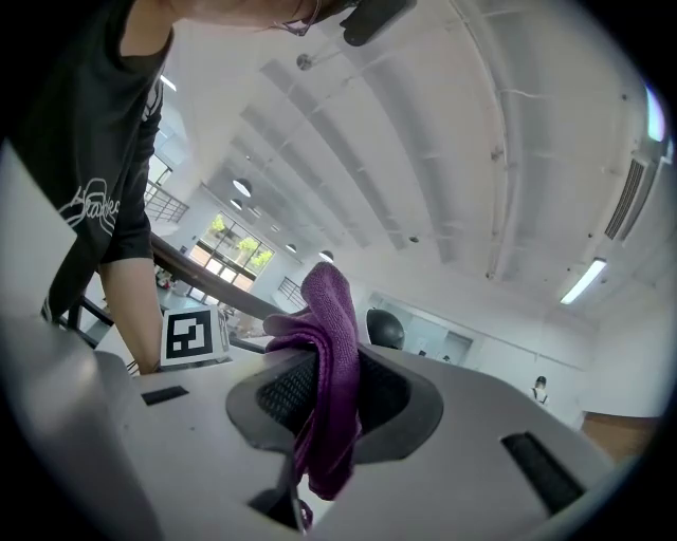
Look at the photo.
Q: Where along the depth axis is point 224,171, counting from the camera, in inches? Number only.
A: 183.7
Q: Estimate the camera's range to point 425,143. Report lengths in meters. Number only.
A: 1.829
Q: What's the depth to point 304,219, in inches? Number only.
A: 233.0
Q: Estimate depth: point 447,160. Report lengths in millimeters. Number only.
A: 1836
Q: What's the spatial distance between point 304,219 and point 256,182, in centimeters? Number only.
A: 218.8
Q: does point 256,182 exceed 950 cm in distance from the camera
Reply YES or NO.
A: NO.
